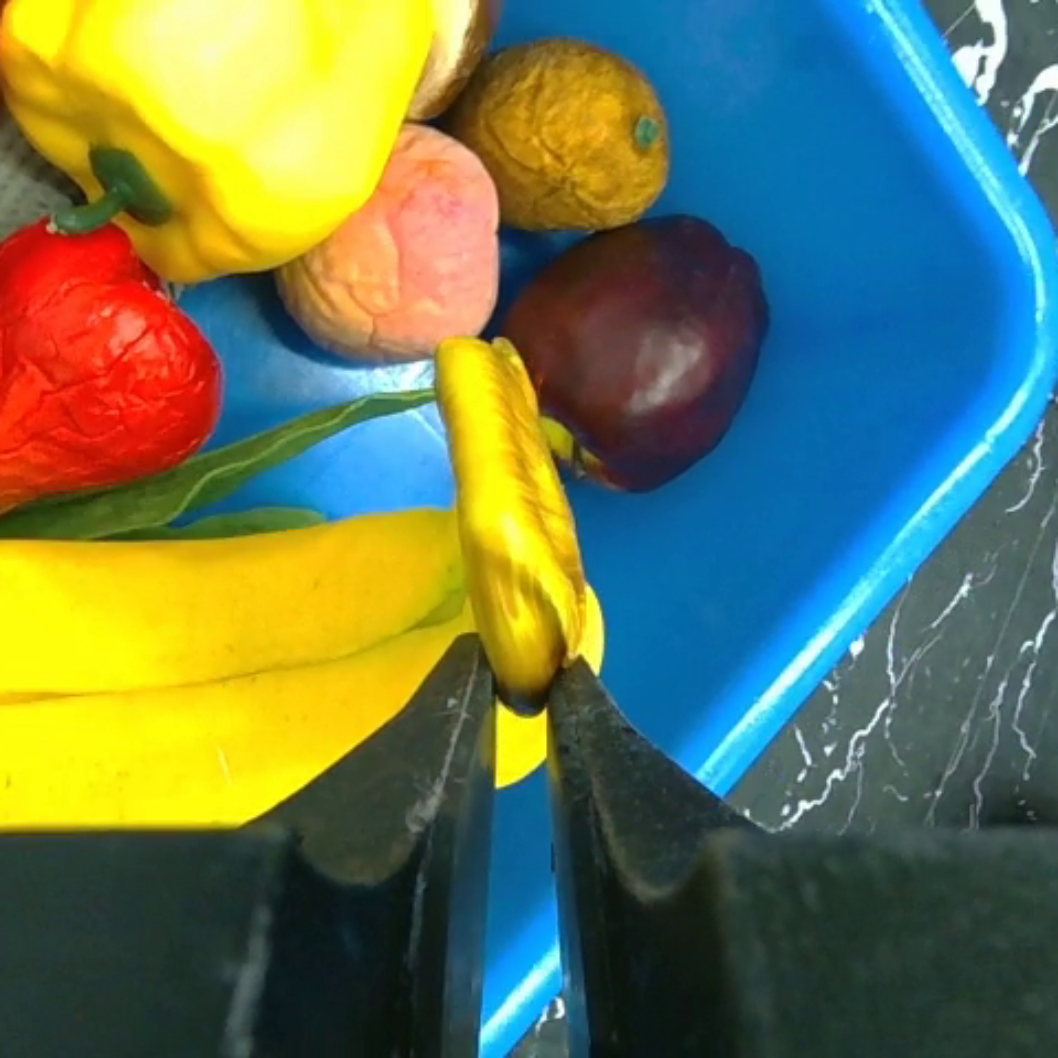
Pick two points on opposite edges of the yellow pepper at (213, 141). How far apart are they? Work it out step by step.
Physical size ~ 7.6 cm
Opposite edges: (31, 141), (393, 141)
Size in the image = 393 - 31 = 362 px
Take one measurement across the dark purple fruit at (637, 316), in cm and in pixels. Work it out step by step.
Physical size ~ 6.7 cm
Opposite edges: (597, 234), (704, 454)
Size in the image = sqrt((704 - 597)**2 + (454 - 234)**2) = 245 px
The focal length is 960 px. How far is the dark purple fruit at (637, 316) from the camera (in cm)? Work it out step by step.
Depth = focal length * physical size / size in the image = 960 * 6.7 / 245 = 26.3 cm
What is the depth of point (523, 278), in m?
0.287
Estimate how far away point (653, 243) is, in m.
0.260
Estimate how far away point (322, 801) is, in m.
0.084
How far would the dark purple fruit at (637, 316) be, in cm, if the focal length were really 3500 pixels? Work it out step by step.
Depth = focal length * physical size / size in the image = 3500 * 6.7 / 245 = 95.7 cm
